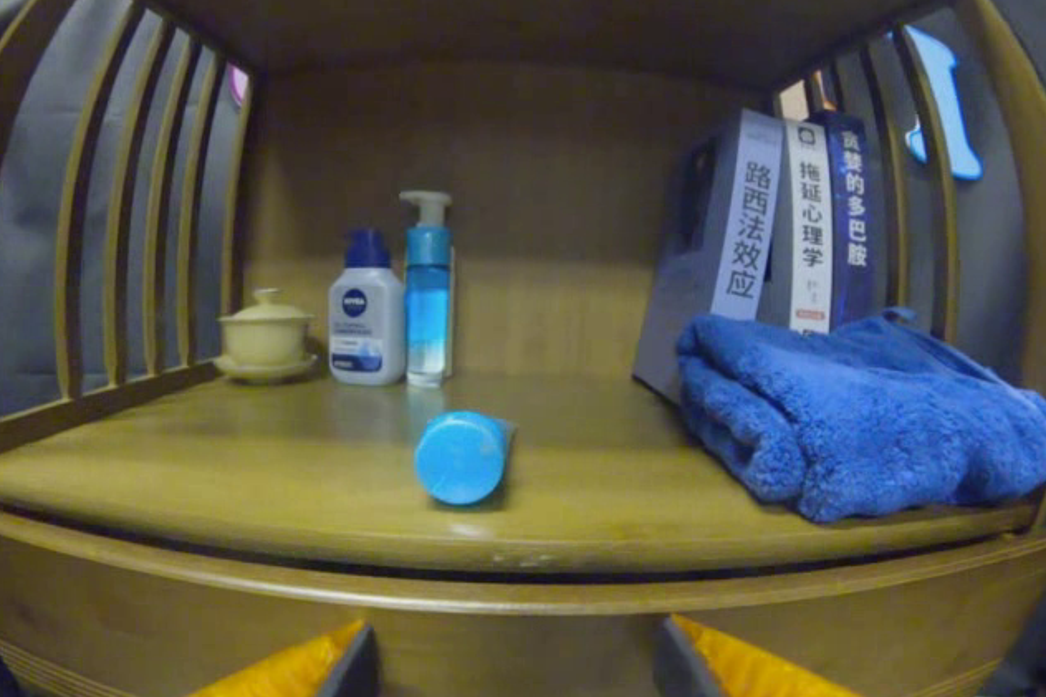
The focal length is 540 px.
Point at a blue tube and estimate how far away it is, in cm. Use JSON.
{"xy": [464, 457], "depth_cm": 18.9}
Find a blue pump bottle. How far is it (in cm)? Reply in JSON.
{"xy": [427, 290], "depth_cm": 42.8}
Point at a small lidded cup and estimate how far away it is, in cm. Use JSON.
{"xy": [267, 331], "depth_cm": 40.2}
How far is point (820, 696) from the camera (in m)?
0.09
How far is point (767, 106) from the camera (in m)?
0.44
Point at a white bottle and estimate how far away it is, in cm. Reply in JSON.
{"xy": [364, 326], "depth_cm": 41.8}
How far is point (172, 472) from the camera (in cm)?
20.7
